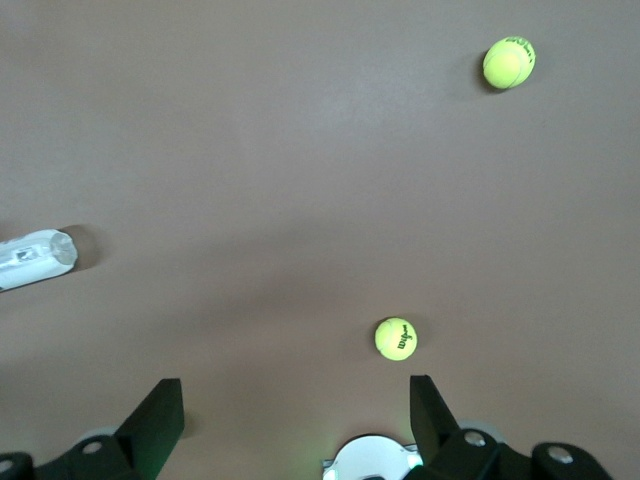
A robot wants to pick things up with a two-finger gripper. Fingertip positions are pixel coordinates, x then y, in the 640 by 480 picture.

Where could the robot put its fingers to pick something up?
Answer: [[370, 345], [419, 328]]

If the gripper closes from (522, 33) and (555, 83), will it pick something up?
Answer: No

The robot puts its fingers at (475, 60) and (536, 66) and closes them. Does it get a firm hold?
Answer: Yes

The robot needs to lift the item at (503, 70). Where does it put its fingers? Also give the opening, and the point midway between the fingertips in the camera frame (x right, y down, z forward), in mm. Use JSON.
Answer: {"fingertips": [[495, 36], [516, 92]], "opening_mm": 86, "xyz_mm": [268, -258, 560]}

